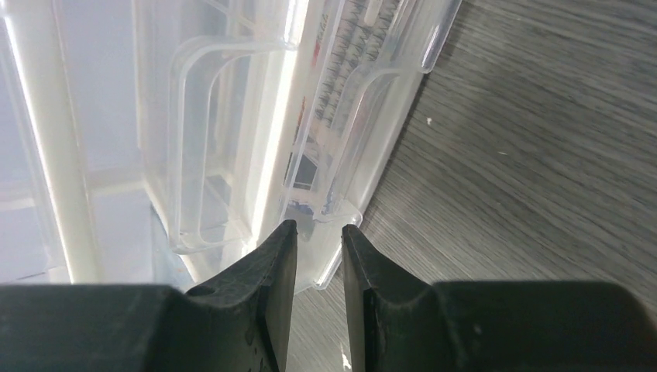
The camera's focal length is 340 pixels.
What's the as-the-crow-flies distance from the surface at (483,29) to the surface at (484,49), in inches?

0.3

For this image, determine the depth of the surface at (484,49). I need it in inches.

5.3

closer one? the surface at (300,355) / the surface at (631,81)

surface at (631,81)

